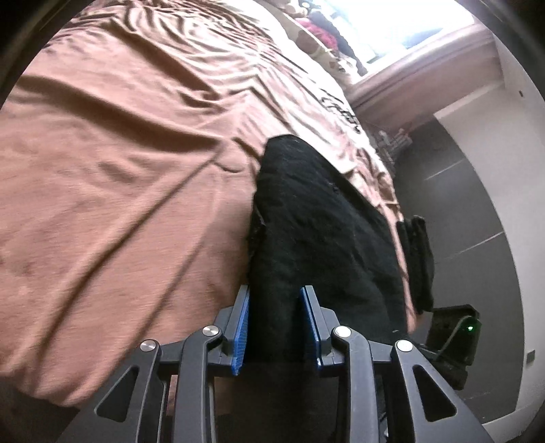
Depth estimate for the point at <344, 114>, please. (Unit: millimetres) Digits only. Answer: 728
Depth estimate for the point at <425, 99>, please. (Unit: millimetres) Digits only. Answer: 1167
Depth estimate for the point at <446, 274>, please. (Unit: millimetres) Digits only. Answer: 1113
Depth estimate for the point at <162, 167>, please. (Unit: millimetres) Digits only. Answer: 149
